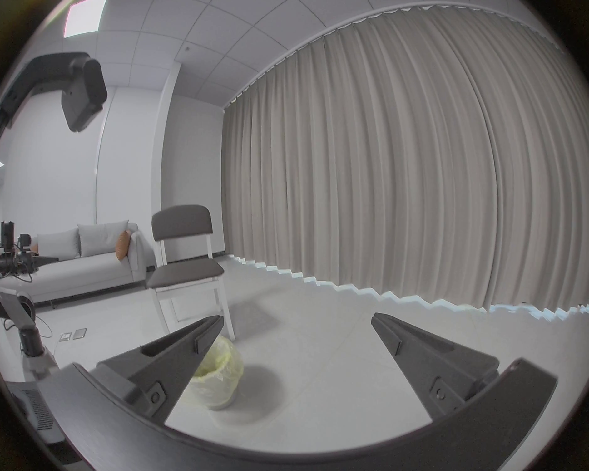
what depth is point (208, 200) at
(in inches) 102.1
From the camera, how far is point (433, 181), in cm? 87.3
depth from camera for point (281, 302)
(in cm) 125.6
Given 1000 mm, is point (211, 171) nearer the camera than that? No
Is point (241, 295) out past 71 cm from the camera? Yes
